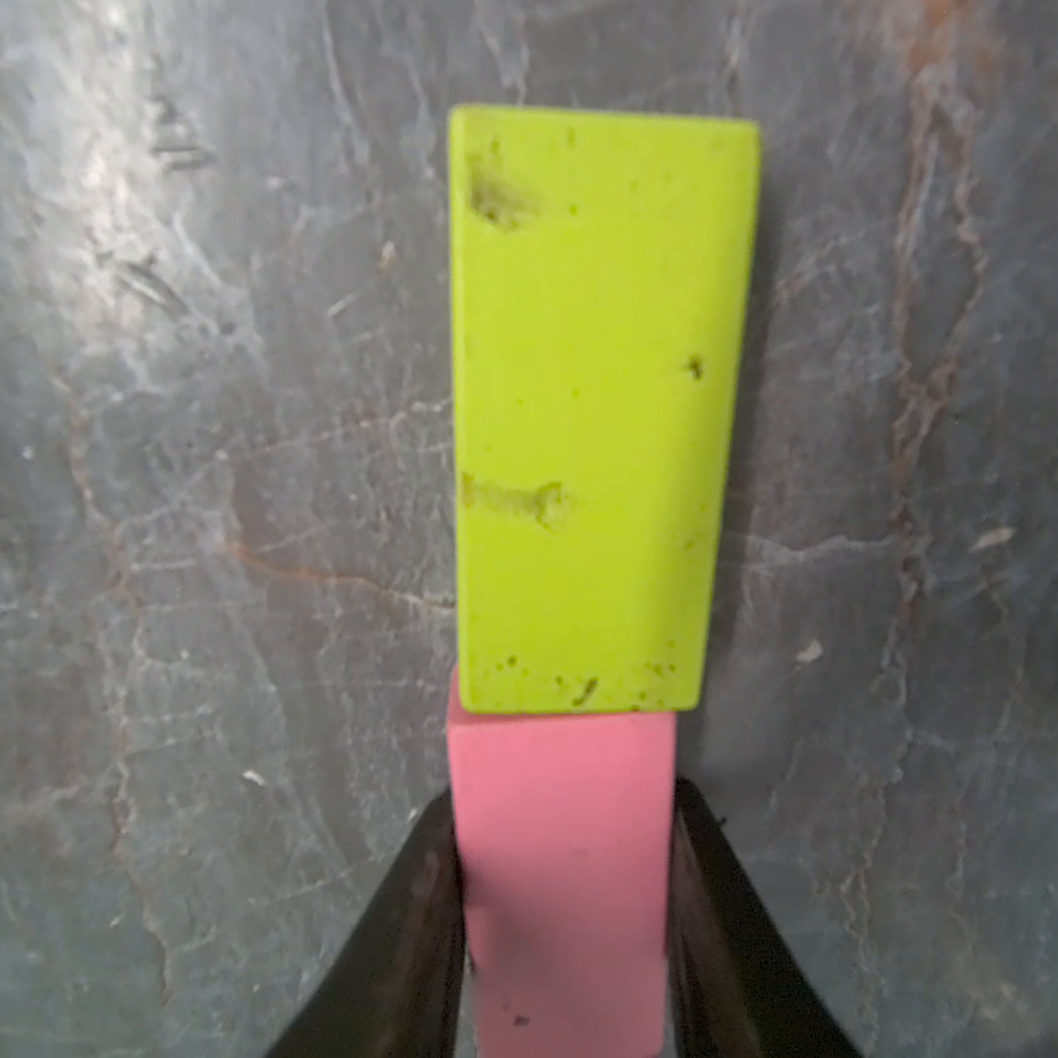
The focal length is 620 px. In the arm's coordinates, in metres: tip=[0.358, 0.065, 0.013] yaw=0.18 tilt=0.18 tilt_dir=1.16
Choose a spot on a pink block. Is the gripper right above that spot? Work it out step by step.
Pink block: at (562, 909)
Going straight down, the gripper lands at: (560, 842)
Error right in the image: about 0.000 m
Error up in the image: about 0.000 m
Image right, in the arm's axes = (cos(yaw), sin(yaw)) = (cos(0.18), sin(0.18)) = (0.984, 0.179)
Image up, in the arm's axes = (-sin(yaw), cos(yaw)) = (-0.179, 0.984)
Move = error right * image right + error up * image up = 0.000 * (0.984, 0.179) + 0.000 * (-0.179, 0.984) = (0.000, 0.000) m
Goal = tip + move = (0.358, 0.065) + (0.000, 0.000) = (0.358, 0.065) m
Distance to move = sqrt(0.000^2 + 0.000^2) = 0.000 m
Lined up (within 0.02 m)? 0.000 < 0.02, so yes
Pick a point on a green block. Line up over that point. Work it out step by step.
Green block: at (596, 407)
Going straight down, the gripper lands at: (560, 842)
Error right in the image: about 0.003 m
Error up in the image: about 0.066 m
Image right, in the arm's axes = (cos(yaw), sin(yaw)) = (cos(0.18), sin(0.18)) = (0.984, 0.179)
Image up, in the arm's axes = (-sin(yaw), cos(yaw)) = (-0.179, 0.984)
Move = error right * image right + error up * image up = 0.003 * (0.984, 0.179) + 0.066 * (-0.179, 0.984) = (-0.009, 0.065) m
Goal = tip + move = (0.358, 0.065) + (-0.009, 0.065) = (0.349, 0.130) m
Distance to move = sqrt((-0.009)^2 + 0.065^2) = 0.066 m
Lined up to begin with (within 0.02 m)? 0.066 >= 0.02, so no
